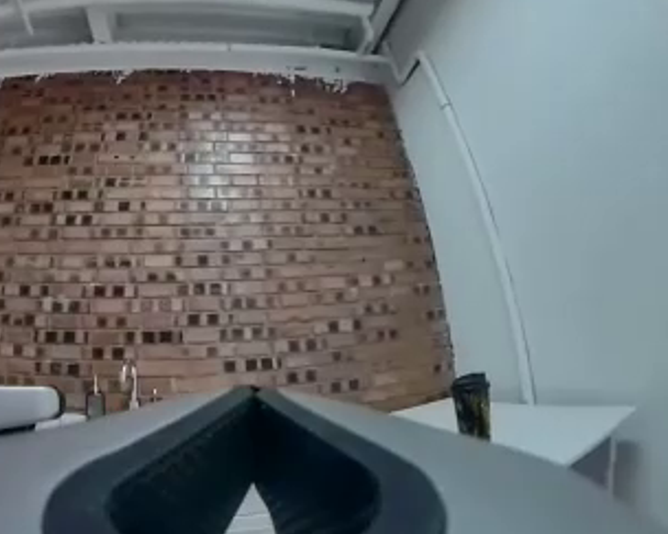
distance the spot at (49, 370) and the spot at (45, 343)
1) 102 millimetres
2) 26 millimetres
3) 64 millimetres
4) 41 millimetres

1

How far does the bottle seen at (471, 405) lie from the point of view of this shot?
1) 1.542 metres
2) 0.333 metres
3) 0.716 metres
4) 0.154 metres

3

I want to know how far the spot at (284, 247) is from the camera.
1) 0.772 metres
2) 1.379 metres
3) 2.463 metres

2

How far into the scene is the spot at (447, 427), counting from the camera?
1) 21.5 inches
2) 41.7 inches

2

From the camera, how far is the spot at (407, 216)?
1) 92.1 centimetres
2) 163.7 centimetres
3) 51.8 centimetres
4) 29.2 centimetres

2

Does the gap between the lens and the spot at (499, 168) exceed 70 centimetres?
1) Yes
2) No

1

